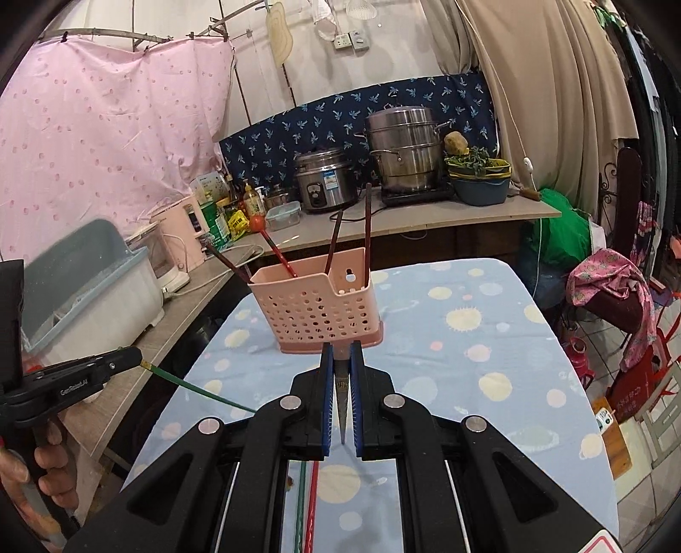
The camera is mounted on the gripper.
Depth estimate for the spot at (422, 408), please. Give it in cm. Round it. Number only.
7
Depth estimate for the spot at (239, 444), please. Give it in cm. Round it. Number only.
6
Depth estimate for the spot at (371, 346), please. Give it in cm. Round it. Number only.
42
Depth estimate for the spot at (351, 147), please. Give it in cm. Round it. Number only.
117
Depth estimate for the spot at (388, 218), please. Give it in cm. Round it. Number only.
86
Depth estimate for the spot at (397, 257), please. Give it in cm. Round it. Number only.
91
